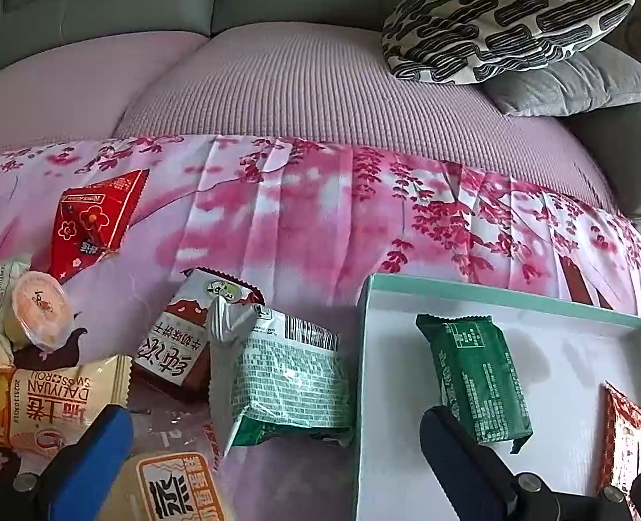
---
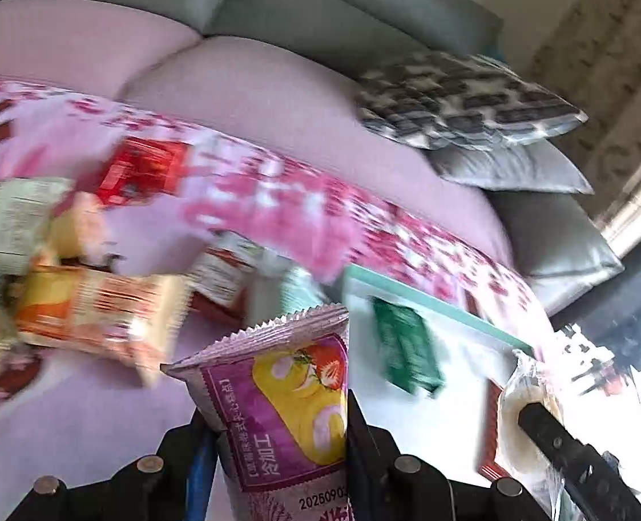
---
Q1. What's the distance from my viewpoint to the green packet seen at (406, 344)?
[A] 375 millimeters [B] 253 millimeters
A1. [B]

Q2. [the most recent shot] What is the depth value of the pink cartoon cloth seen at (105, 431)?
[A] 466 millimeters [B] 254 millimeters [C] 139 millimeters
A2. [C]

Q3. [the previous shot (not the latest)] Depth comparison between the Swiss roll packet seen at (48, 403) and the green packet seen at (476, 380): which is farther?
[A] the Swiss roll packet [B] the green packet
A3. [B]

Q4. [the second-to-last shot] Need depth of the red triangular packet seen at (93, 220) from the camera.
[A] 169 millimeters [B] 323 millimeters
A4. [A]

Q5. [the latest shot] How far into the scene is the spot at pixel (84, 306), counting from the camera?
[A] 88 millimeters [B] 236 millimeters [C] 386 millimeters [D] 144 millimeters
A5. [D]

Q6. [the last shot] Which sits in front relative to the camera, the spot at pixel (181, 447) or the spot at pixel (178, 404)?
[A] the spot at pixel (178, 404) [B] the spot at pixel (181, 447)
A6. [B]

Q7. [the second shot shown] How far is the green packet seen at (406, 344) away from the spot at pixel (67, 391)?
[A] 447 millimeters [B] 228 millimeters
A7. [B]

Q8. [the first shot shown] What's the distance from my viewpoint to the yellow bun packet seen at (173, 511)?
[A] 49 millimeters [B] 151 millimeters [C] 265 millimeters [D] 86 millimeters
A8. [D]

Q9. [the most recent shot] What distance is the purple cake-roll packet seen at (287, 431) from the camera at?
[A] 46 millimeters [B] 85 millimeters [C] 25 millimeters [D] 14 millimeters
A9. [B]

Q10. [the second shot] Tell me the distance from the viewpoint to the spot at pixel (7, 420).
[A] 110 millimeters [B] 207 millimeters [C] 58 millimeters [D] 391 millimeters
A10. [A]

